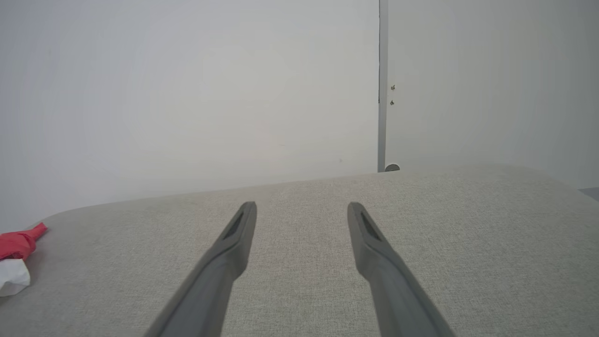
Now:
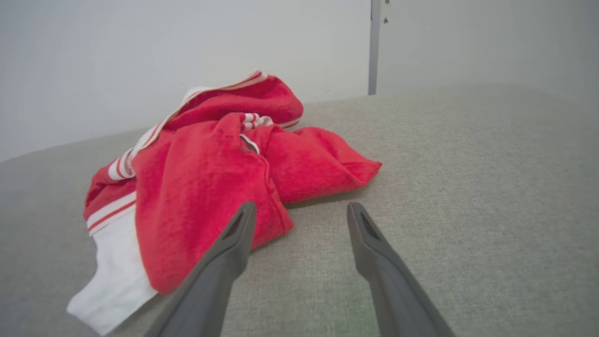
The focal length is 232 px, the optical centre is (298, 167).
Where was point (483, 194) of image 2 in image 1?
[481, 295]
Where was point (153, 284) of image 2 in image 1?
out of view
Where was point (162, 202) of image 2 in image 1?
hidden
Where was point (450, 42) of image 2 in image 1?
[451, 120]
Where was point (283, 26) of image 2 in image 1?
[302, 109]
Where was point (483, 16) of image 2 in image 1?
[480, 98]
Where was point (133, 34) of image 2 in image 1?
[174, 112]
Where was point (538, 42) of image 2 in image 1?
[535, 119]
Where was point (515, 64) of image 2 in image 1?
[516, 138]
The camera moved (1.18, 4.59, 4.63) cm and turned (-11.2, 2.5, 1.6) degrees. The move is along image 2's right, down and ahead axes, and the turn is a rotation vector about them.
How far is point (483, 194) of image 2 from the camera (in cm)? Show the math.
Match in image 1: (481, 295)
Lens distortion: too large to triangulate
Depth by eye ~ 17.4 cm
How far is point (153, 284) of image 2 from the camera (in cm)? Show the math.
Match in image 1: out of view, so can't triangulate
Depth by eye ~ 13.4 cm
